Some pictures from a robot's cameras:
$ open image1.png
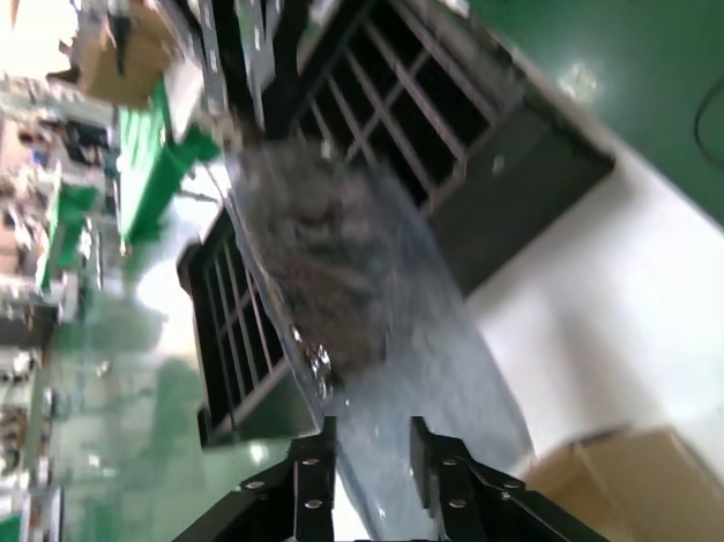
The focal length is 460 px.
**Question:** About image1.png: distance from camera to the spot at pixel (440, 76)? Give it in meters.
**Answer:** Around 0.43 m.

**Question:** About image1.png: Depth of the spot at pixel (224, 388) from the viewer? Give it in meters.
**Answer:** Around 0.64 m.

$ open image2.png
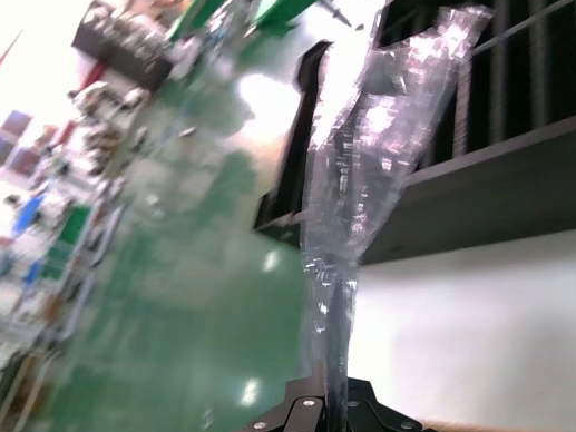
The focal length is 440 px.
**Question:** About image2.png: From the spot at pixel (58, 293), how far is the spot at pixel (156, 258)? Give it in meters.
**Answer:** Around 2.49 m.

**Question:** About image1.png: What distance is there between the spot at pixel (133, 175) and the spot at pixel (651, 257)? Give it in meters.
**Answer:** Around 1.99 m.

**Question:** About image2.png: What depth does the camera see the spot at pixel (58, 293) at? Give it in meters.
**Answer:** Around 5.88 m.

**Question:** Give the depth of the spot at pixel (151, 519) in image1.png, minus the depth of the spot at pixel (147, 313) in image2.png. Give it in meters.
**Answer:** -0.57 m.

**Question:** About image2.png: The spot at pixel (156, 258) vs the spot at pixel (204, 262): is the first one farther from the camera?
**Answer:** Yes.

